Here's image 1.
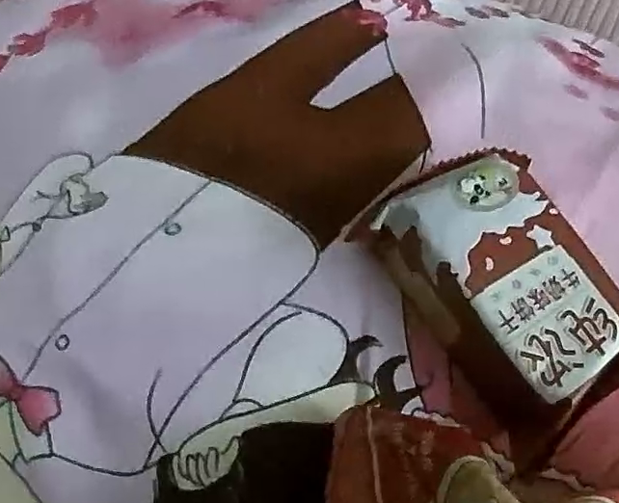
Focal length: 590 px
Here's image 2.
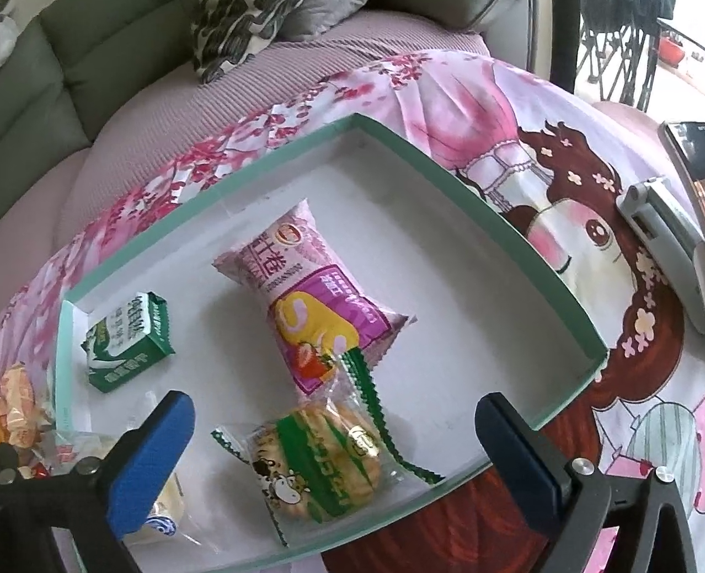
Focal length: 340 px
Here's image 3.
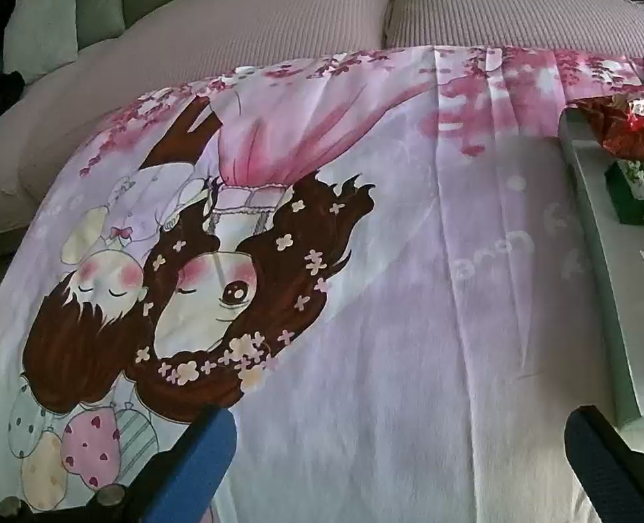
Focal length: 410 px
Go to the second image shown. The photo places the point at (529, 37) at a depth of 46.1 cm.
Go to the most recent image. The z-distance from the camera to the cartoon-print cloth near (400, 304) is 22.9 cm.
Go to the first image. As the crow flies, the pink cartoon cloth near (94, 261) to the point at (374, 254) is 7.7 cm.
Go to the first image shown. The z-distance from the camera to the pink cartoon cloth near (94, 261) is 15.8 cm.
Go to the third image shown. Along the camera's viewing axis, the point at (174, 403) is 23.4 cm out.
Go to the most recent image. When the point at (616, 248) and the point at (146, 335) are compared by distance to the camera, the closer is the point at (616, 248).
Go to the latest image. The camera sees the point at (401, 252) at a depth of 24.8 cm.
